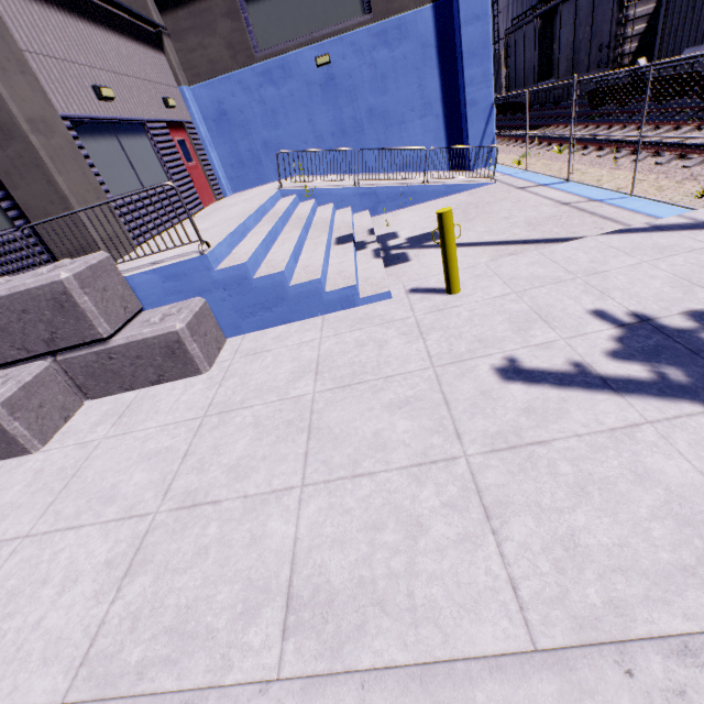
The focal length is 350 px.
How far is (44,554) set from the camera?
308cm

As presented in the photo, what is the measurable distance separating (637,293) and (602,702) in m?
3.98

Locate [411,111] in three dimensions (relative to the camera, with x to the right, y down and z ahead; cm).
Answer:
(214, -858, 1257)

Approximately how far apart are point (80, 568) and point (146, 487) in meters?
0.75

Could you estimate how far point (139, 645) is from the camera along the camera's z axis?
2270mm

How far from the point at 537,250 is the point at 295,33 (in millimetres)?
11572

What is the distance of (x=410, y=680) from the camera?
1777mm

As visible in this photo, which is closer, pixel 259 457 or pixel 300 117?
pixel 259 457

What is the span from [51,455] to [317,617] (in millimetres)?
4166

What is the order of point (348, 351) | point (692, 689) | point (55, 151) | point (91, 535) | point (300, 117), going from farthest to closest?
point (300, 117)
point (55, 151)
point (348, 351)
point (91, 535)
point (692, 689)

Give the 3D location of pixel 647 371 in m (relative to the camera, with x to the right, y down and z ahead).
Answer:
(2.57, 0.17, 3.06)

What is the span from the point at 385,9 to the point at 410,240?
8.77m

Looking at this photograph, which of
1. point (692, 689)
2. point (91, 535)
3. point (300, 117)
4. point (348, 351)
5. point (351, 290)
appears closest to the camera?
point (692, 689)

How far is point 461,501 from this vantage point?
2.52 meters

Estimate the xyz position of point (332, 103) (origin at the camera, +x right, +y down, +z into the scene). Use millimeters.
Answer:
(-679, -8748, 12414)

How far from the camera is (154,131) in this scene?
9.66 meters

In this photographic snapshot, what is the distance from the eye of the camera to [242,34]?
11.4 meters

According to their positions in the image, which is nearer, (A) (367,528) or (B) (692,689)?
(B) (692,689)

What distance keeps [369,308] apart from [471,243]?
296 centimetres

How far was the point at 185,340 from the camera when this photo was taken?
4.81 meters

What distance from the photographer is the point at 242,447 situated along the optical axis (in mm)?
3588

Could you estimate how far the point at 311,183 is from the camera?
463 inches

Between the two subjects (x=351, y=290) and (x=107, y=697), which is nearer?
(x=107, y=697)
